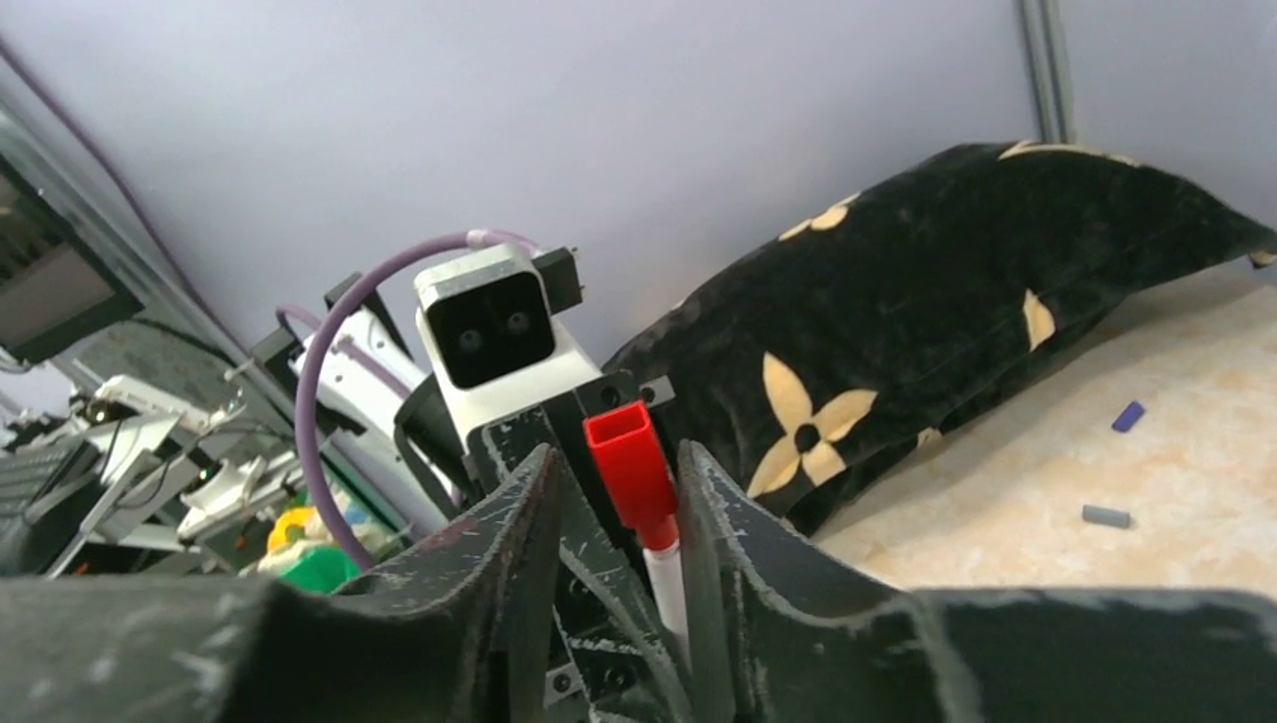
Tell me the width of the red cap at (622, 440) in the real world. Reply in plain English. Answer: I'd estimate 13 millimetres.
